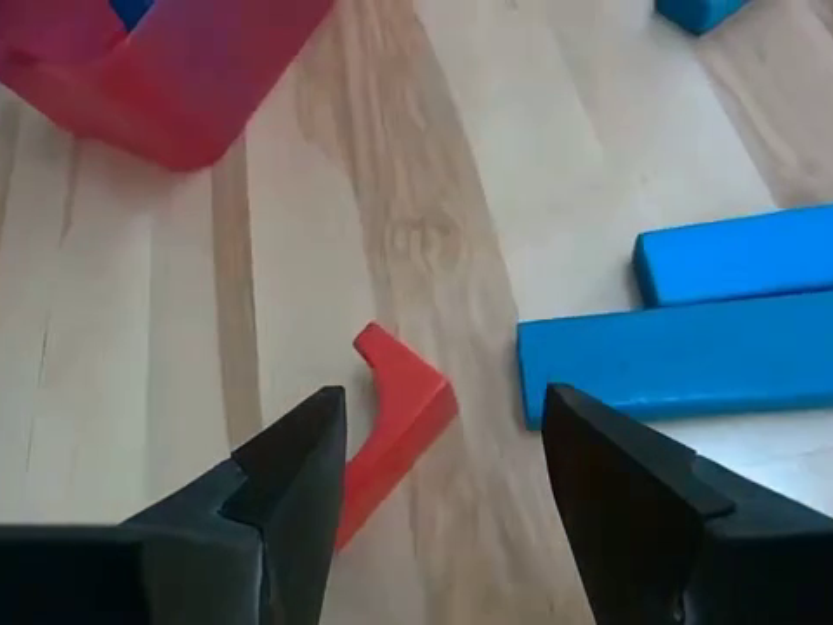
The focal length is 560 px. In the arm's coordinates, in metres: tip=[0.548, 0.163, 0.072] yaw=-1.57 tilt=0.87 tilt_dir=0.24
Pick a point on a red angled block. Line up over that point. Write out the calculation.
Red angled block: pixel (417, 400)
Going straight down, the gripper lands at: (482, 476)
Offset right in the image: about -0.012 m
Offset up in the image: about 0.015 m
Image right, in the arm's axes = (cos(yaw), sin(yaw)) = (cos(-1.57), sin(-1.57)) = (0.001, -1.000)
Image up, in the arm's axes = (-sin(yaw), cos(yaw)) = (1.000, 0.001)
Move = offset right * image right + offset up * image up = -0.012 * (0.001, -1.000) + 0.015 * (1.000, 0.001) = (0.015, 0.012) m
Goal = tip + move = (0.548, 0.163) + (0.015, 0.012) = (0.563, 0.175) m
Distance to move = sqrt(0.015^2 + 0.012^2) = 0.019 m
Lined up before moving (within 0.02 m)? 0.019 < 0.02, so yes
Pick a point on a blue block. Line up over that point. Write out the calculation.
Blue block: pixel (771, 353)
Going straight down, the gripper lands at: (482, 476)
Offset right in the image: about 0.079 m
Offset up in the image: about 0.026 m
Image right, in the arm's axes = (cos(yaw), sin(yaw)) = (cos(-1.57), sin(-1.57)) = (0.001, -1.000)
Image up, in the arm's axes = (-sin(yaw), cos(yaw)) = (1.000, 0.001)
Move = offset right * image right + offset up * image up = 0.079 * (0.001, -1.000) + 0.026 * (1.000, 0.001) = (0.026, -0.079) m
Goal = tip + move = (0.548, 0.163) + (0.026, -0.079) = (0.574, 0.084) m
Distance to move = sqrt(0.026^2 + (-0.079)^2) = 0.083 m
Lined up before moving (within 0.02 m)? 0.083 >= 0.02, so no
